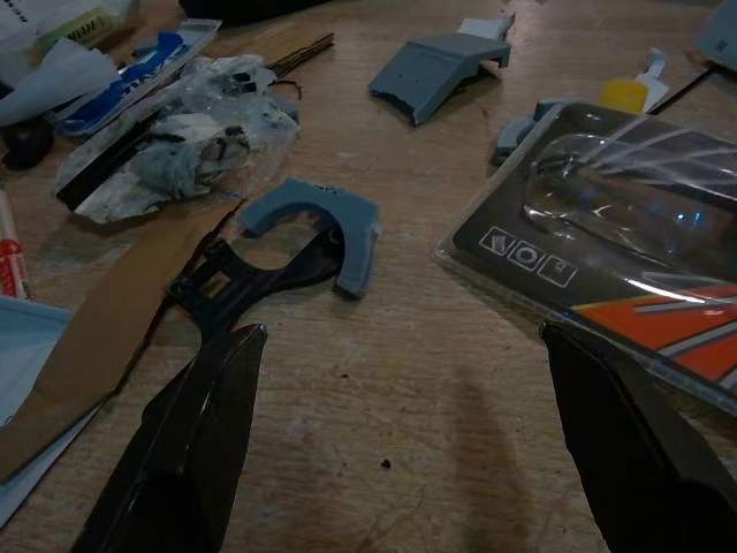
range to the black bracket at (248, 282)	16.2 centimetres
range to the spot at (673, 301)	13.9 centimetres
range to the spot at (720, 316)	13.3 centimetres
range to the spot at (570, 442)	9.1 centimetres
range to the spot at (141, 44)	31.2 centimetres
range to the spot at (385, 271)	16.5 centimetres
